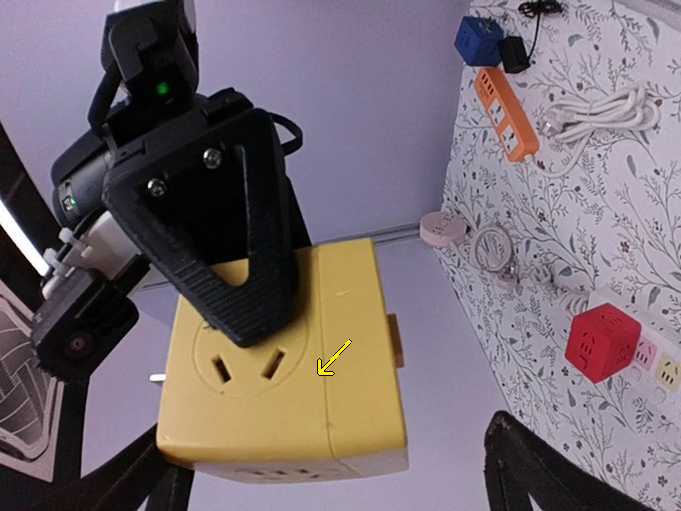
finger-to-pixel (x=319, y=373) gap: 3 cm.
